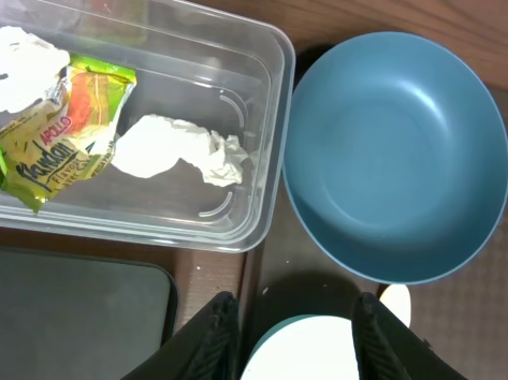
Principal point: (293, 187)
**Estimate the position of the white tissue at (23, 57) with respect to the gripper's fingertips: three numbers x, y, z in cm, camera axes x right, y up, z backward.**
[-18.5, 12.3, -14.2]

